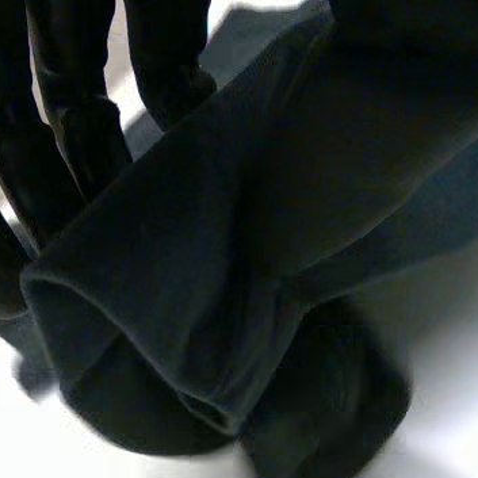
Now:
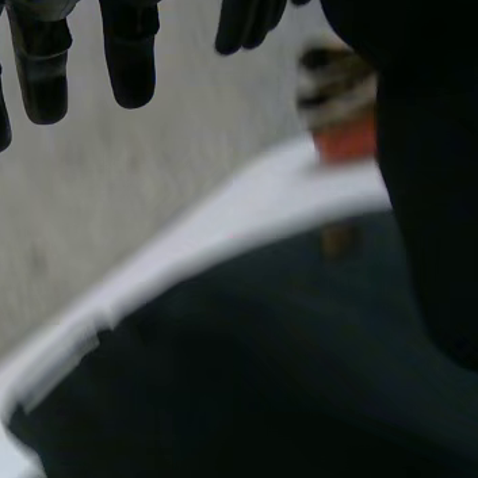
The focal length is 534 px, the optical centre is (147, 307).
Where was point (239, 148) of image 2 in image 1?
out of view
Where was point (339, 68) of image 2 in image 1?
out of view
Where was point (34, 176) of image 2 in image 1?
out of view
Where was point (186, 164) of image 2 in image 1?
out of view
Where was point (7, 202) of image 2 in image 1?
out of view
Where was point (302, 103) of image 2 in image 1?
out of view
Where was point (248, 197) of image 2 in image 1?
out of view
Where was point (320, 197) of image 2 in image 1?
out of view
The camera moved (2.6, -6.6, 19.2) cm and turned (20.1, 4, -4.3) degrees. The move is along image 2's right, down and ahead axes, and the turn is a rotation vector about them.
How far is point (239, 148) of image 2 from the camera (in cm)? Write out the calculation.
Match in image 1: out of view, so can't triangulate
Depth by eye ≈ 84.5 cm
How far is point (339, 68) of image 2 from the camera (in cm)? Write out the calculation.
Match in image 1: out of view, so can't triangulate
Depth by eye ≈ 50.4 cm
